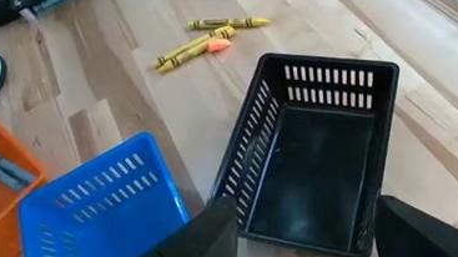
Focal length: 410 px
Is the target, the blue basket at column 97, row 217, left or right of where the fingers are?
Left

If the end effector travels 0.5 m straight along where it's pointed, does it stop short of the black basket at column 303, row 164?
Nope

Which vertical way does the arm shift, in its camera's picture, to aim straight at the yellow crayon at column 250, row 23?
Up

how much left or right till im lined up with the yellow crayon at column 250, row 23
Left 0.037 m

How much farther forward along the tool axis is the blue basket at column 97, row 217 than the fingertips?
0.205 m

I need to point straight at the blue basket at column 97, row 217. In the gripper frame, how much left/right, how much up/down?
Left 0.162 m, down 0.126 m

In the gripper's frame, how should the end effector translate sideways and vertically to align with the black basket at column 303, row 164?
Right 0.014 m, down 0.080 m

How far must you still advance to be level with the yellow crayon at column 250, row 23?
0.358 m

